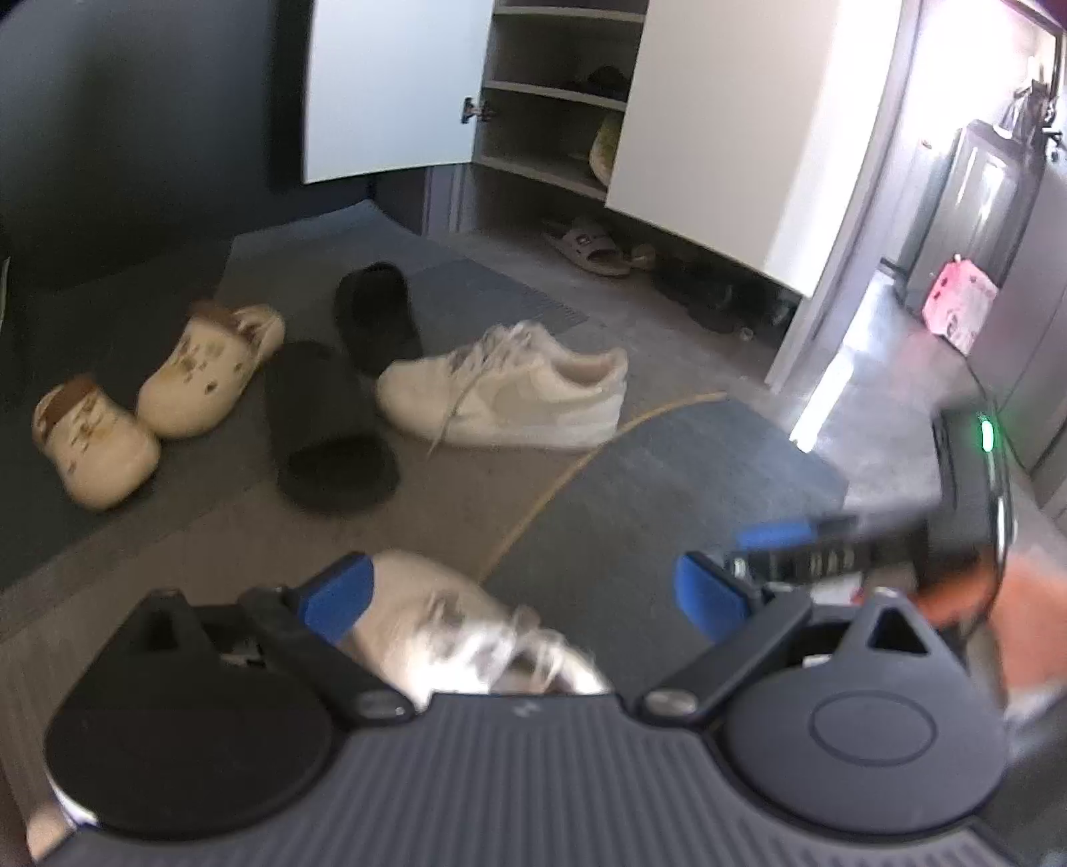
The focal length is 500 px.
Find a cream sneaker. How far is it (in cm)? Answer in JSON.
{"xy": [513, 394], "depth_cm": 51.9}
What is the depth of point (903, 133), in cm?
64.2
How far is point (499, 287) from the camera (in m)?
0.87
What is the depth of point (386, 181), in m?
1.02
